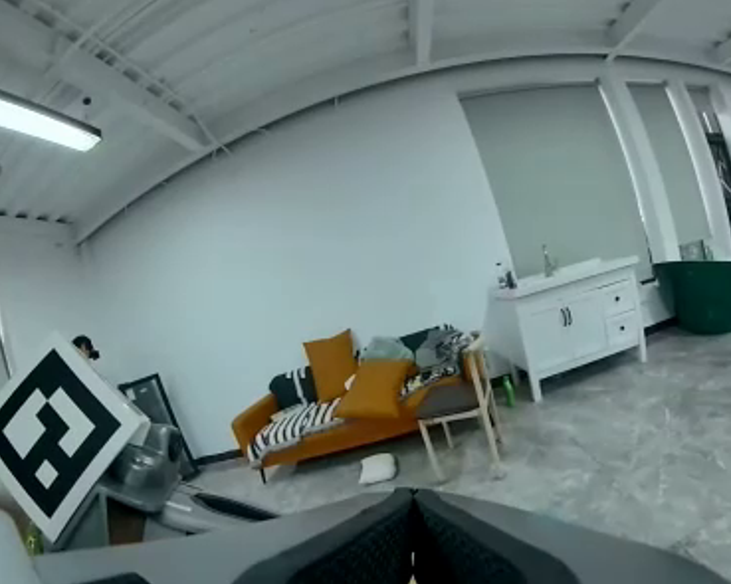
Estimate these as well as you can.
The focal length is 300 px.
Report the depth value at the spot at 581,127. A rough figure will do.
It's about 225 cm away.

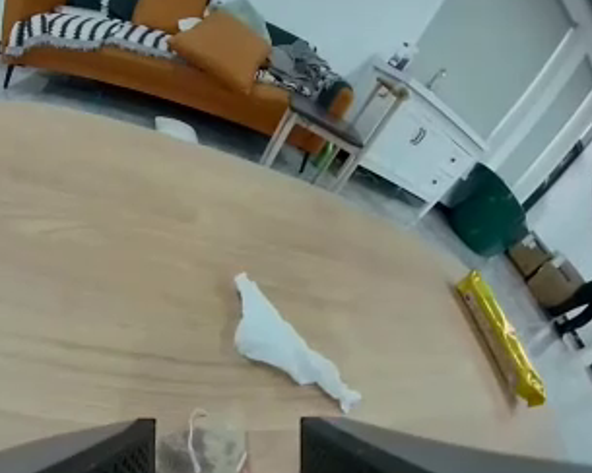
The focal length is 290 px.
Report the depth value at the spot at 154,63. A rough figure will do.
It's about 111 cm away.

